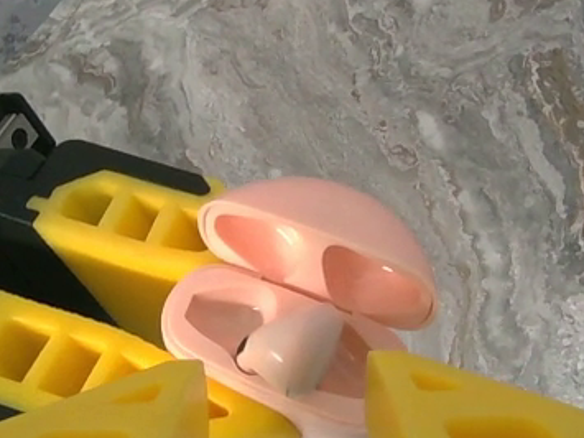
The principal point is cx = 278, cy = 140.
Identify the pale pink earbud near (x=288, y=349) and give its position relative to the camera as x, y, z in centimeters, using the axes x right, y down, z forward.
(0.2, 3.6, 11.0)
